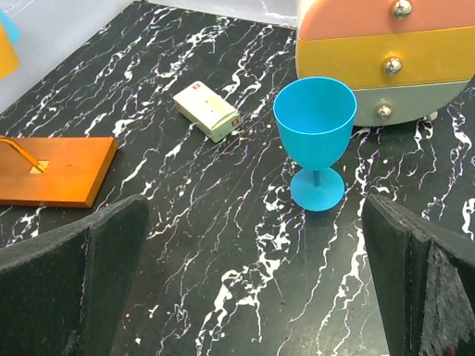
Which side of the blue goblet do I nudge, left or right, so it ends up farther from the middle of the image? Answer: left
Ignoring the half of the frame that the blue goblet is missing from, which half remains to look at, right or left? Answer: right
